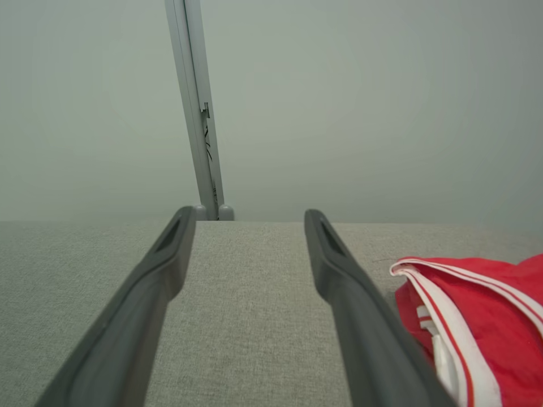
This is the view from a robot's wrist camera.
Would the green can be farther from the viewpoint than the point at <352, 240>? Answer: No green can in this image.
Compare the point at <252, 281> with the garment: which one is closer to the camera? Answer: The garment.
